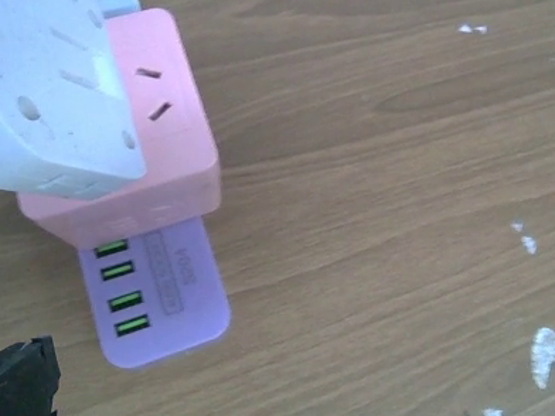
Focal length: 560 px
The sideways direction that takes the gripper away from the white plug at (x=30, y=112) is right.
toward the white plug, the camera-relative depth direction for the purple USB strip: closer
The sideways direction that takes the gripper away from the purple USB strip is right.
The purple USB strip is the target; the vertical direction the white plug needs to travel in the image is down.
